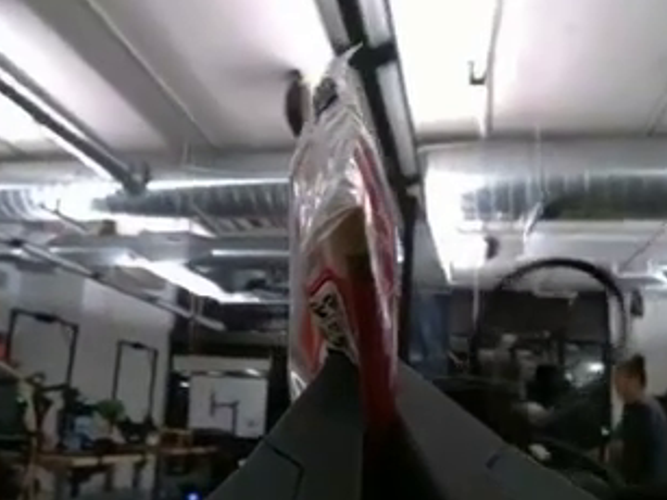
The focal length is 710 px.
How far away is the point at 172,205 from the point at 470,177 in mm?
2147

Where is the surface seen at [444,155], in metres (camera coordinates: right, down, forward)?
(0.682, -0.584, 4.444)

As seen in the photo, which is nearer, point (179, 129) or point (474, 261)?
point (179, 129)

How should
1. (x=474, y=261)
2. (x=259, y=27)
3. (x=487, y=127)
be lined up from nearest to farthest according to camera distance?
(x=259, y=27) → (x=487, y=127) → (x=474, y=261)

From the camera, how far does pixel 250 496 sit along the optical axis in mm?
63

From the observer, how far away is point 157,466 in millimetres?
5225

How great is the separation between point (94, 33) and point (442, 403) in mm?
3975

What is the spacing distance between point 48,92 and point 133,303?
79.99 inches

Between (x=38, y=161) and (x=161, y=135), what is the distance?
1031 millimetres

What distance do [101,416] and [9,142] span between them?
6.771 ft

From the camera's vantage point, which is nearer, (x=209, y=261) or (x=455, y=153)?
(x=455, y=153)

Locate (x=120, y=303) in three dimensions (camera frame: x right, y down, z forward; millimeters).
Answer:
(-1742, 436, 5660)

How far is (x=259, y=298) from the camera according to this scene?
5.692m

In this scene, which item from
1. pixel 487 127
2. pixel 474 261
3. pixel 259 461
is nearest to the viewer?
pixel 259 461

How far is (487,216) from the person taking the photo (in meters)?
4.796

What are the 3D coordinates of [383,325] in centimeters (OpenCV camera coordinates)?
(0.7, 1.0, 9.4)

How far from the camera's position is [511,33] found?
3.578 meters

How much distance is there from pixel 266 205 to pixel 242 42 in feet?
4.998

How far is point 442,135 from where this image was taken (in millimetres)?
4450

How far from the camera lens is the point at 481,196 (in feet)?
15.035

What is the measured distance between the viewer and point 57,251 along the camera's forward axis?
557.9cm

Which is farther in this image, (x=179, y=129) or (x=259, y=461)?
(x=179, y=129)

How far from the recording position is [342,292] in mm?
96
